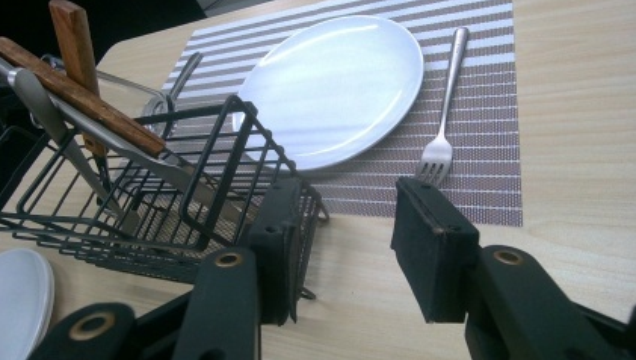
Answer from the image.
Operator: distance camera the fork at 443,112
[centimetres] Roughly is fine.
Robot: 28
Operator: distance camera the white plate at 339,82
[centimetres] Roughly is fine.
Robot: 34
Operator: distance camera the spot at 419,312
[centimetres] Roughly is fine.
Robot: 21
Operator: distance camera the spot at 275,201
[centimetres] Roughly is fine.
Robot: 9
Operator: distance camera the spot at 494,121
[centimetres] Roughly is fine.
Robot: 26
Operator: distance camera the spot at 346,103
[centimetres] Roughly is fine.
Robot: 32
